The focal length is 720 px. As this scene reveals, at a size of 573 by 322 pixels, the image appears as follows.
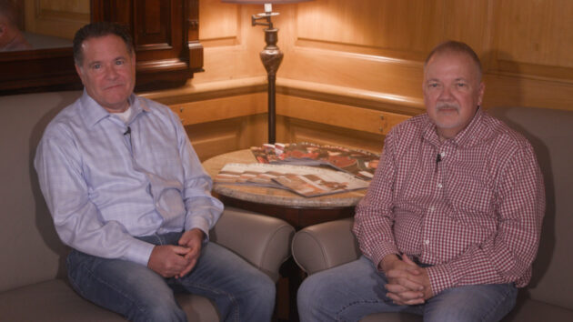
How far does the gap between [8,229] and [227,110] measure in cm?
154

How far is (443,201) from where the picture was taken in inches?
84.4

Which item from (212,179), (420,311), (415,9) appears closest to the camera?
(420,311)

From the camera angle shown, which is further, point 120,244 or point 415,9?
point 415,9

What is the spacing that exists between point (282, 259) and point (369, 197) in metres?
0.34

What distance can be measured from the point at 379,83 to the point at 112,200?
154 centimetres

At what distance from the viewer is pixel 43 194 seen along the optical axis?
2.14 meters

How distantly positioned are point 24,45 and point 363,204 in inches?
54.1

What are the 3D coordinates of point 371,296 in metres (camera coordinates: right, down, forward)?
(0.24, 0.39, 2.07)

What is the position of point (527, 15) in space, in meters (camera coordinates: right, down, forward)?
(0.91, -0.55, 2.72)

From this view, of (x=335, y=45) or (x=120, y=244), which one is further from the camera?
(x=335, y=45)

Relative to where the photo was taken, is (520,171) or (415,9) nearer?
(520,171)

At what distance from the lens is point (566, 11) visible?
2.61m

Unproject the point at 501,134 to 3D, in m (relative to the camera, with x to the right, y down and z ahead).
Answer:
(0.62, -0.08, 2.09)

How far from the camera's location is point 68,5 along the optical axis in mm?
2715

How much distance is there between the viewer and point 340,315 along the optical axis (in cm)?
205

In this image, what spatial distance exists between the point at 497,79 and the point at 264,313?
1397 mm

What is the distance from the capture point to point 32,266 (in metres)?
2.22

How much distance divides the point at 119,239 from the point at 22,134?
1.61ft

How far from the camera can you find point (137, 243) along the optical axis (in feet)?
6.80

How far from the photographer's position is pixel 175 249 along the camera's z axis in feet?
6.86

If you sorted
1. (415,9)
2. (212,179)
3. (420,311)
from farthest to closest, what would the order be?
(415,9), (212,179), (420,311)

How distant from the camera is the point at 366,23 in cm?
328
